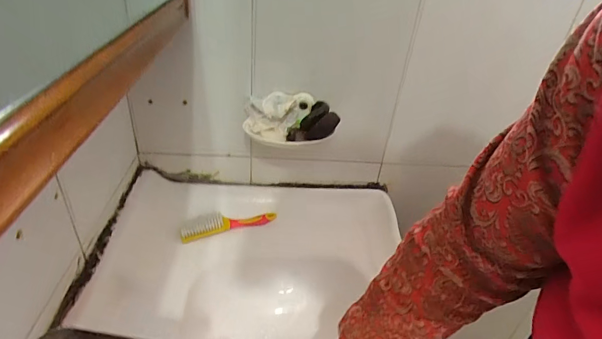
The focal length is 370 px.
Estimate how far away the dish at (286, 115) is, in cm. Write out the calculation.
Opposite edges: (247, 116), (340, 121)
True size across the line of sight: about 15.5 cm
Apparent size = sqrt((340 - 247)^2 + (121 - 116)^2) = 93 px
Depth = focal length * true size / apparent size = 370 * 15.5 / 93 = 61.7 cm
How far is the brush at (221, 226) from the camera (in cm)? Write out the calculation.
Opposite edges: (180, 235), (275, 213)
True size across the line of sight: about 17.9 cm
Apparent size = sqrt((275 - 180)^2 + (235 - 213)^2) = 98 px
Depth = focal length * true size / apparent size = 370 * 17.9 / 98 = 67.6 cm
